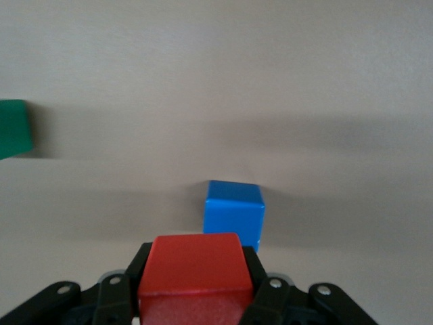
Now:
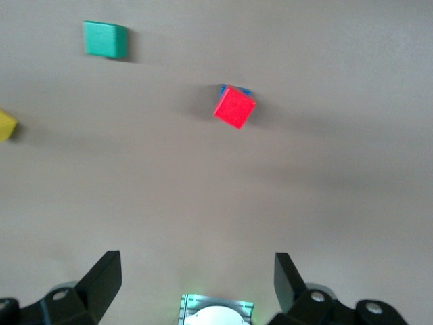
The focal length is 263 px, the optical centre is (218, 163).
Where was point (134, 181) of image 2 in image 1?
out of view
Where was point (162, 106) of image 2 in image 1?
[107, 225]
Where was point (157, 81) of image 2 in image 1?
[94, 185]
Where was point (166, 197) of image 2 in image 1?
out of view
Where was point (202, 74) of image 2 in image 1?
[172, 167]
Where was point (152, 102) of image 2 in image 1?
[90, 219]
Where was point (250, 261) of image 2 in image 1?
out of view
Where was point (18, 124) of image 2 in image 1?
out of view
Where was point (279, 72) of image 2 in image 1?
[312, 150]
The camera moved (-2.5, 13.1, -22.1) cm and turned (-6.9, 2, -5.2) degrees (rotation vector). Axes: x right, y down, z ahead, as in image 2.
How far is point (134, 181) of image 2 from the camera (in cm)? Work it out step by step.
Same point in image 1: out of view, so can't triangulate
Estimated depth ≈ 57.1 cm
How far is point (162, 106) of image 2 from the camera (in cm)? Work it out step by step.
Same point in image 1: (107, 225)
Lens distortion: small
With the camera's turn undone = (107, 225) rotated by (6.9, -2, 5.2) degrees = (94, 182)
Shift in y = 182 - 106 = 76 px
Pixels from centre = 182 - 163 = 19 px
Depth = (focal length * move down - pixels from centre * move ahead) / shift = (263 * 13.1 - 19 * (-22.1)) / 76 = (3445.3 - (-419.9)) / 76 = 3865.2 / 76 = 50.9 cm
